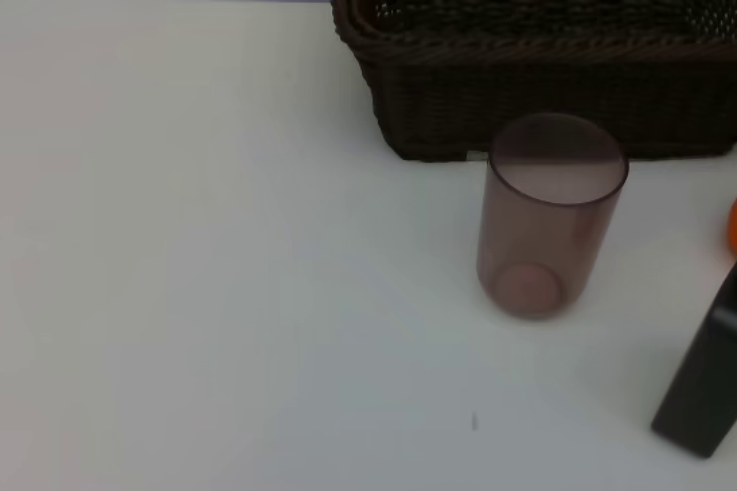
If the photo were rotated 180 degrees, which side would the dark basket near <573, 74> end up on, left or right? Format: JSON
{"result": "left"}
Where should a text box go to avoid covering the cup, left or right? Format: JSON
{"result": "left"}
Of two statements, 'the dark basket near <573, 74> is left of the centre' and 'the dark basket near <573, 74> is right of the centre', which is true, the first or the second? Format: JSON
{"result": "the second"}
